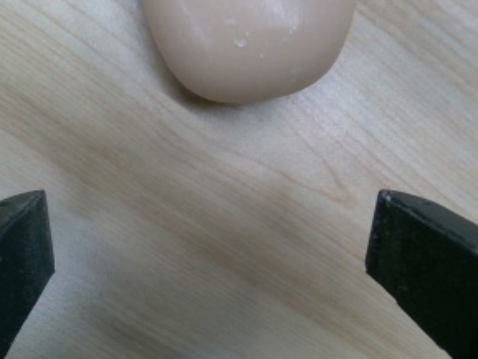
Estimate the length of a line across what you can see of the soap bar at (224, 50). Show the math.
Actual span ≈ 4.6 cm
Endpoints: (159, 50), (339, 50)
Span in the image = 339 - 159 = 180 px
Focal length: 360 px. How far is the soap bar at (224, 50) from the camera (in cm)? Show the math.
Depth = focal length * actual span / span in the image = 360 * 4.6 / 180 = 9.2 cm
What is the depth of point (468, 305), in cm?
6.5
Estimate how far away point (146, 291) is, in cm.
12.0
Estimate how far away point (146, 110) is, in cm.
10.9
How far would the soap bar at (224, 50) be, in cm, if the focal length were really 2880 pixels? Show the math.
Depth = focal length * actual span / span in the image = 2880 * 4.6 / 180 = 73.6 cm
